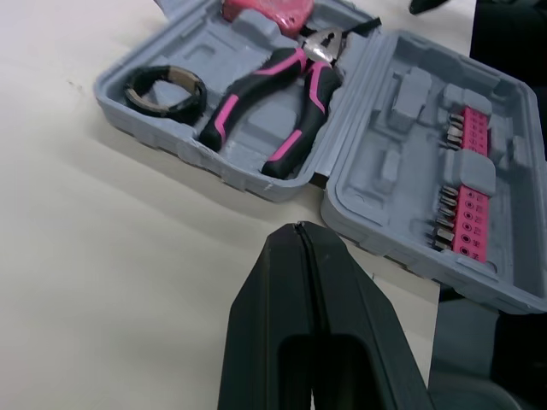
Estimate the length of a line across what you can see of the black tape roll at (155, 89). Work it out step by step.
Real span ≈ 4.2 cm
Edges: (126, 83), (205, 100)
Span in the image = √((205 - 126)² + (100 - 83)²) = 81 px
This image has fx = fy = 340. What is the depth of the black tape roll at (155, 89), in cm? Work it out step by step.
Depth = focal length × real span / span in the image = 340 × 4.2 / 81 = 17.6 cm
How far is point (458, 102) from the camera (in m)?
0.232
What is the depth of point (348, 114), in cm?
20.1
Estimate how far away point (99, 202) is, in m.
0.156
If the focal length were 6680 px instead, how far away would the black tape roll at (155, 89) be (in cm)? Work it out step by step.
Depth = focal length × real span / span in the image = 6680 × 4.2 / 81 = 346.4 cm
